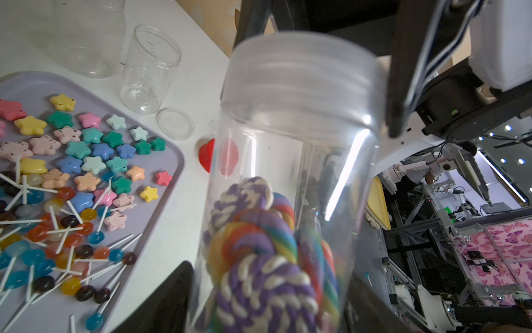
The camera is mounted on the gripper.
Input: What is the vector from the point where the gripper's fingertips close together to the jar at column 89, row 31? Camera axes: x right, y down, z forward. Unit: centimetres.
Output: (-23.6, -21.9, 15.4)
